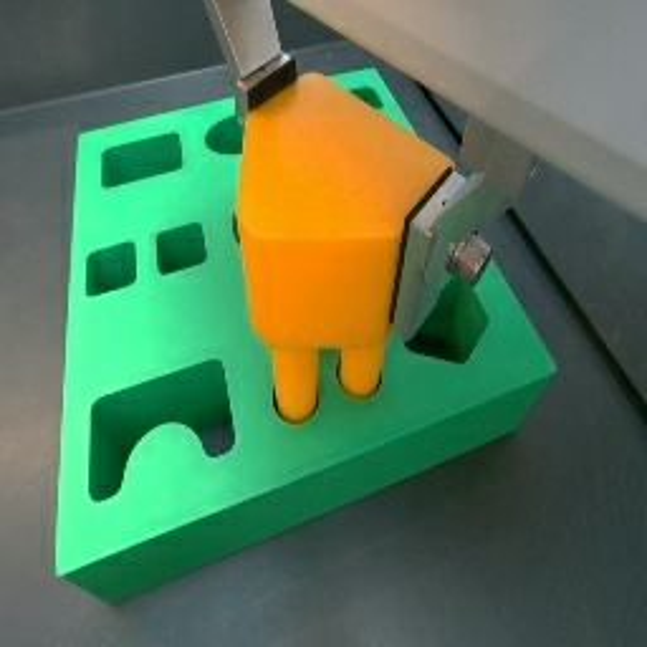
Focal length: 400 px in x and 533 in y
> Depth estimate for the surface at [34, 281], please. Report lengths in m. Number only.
0.286
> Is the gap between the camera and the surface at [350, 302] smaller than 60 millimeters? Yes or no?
no
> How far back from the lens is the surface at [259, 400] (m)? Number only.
0.186
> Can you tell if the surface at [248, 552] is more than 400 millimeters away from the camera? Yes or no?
no
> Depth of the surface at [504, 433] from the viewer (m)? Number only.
0.228
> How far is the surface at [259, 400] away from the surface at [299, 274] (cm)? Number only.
8.0
